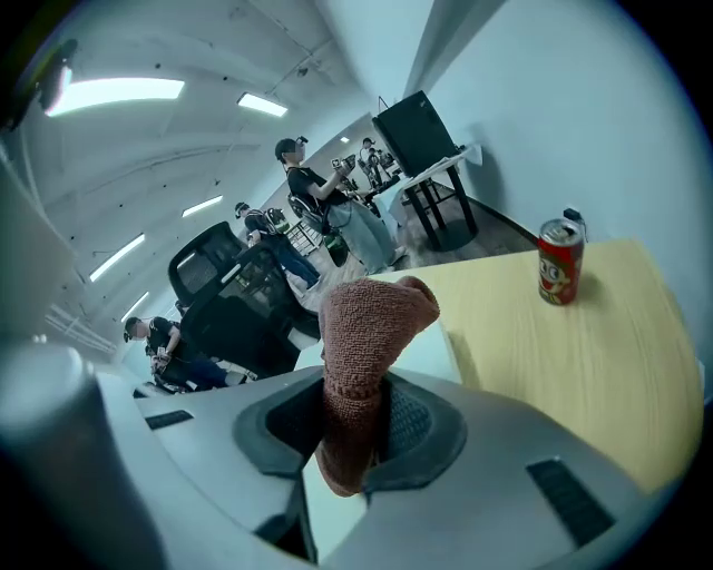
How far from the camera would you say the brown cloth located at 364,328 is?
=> Somewhere near 0.075m.
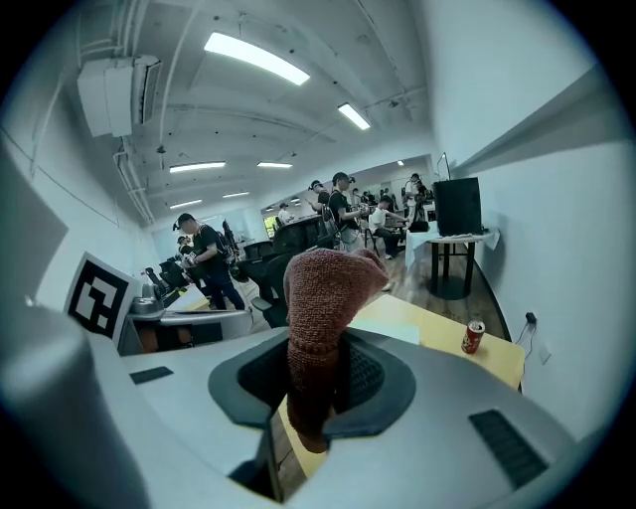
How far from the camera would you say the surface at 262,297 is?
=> Somewhere near 1.555m.
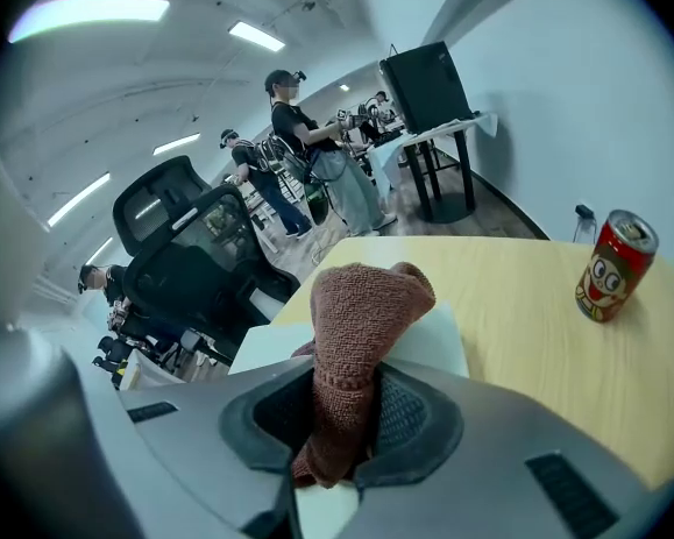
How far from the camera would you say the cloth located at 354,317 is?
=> Somewhere near 0.076m.
